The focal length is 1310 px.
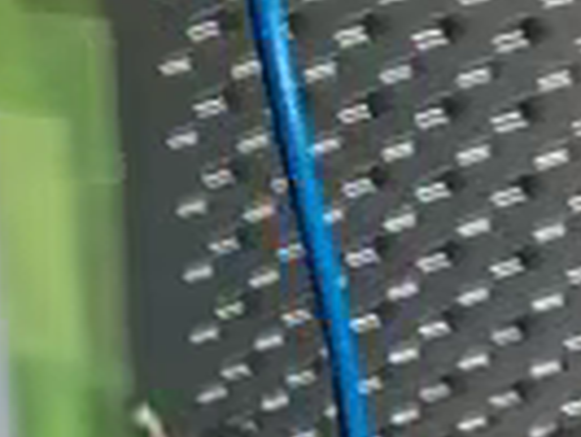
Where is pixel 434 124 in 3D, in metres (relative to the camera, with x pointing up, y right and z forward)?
(0.024, 0.037, 0.334)

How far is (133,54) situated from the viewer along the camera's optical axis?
35.4cm

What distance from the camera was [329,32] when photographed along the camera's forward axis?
0.33 m

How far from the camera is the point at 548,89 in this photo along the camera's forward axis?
320 millimetres

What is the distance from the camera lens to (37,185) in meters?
0.38

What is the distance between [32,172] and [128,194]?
0.03 meters

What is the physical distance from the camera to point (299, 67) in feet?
1.12

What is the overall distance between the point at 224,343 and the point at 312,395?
30mm

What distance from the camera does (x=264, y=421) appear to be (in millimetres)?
389

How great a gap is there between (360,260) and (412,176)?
3.0 centimetres

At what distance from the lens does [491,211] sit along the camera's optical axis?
13.42 inches

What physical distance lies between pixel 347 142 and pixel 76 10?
79 millimetres

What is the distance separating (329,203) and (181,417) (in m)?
0.09

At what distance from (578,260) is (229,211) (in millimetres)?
96

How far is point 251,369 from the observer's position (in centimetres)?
38.6

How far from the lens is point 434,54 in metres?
0.33

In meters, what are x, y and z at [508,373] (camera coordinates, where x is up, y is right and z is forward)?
(-0.042, 0.060, 0.355)

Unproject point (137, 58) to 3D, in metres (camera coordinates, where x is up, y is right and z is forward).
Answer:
(0.042, -0.040, 0.354)
